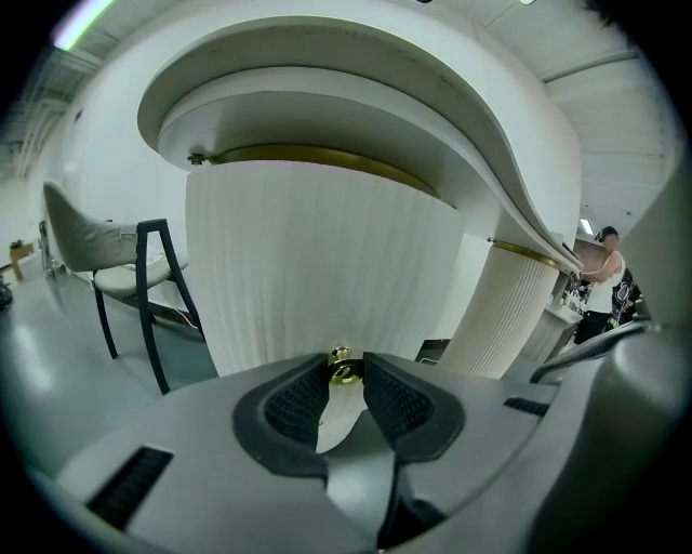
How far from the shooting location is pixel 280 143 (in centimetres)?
10.9

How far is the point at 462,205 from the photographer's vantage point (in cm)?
20.1

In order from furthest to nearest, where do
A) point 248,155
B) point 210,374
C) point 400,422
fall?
point 210,374, point 248,155, point 400,422

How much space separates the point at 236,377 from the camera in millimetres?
66

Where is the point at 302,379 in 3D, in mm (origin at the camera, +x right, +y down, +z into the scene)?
(-23, 59, 80)

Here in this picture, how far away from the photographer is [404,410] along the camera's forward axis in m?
0.066

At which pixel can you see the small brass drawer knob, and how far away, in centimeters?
[342,368], 10.4 centimeters

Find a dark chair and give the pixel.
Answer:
[134, 282]

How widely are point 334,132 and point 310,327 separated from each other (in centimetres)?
13.5

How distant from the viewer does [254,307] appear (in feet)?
0.343

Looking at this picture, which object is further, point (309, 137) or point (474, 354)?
point (474, 354)

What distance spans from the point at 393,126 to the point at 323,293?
0.365ft

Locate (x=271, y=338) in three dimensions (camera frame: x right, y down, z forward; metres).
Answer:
(-0.052, 0.047, 0.109)

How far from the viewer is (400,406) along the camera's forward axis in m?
0.069

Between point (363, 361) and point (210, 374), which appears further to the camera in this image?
point (210, 374)

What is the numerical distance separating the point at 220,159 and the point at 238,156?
0.036 metres

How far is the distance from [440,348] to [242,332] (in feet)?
4.003

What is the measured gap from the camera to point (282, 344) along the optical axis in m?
0.109

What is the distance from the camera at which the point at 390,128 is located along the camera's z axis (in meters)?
0.075
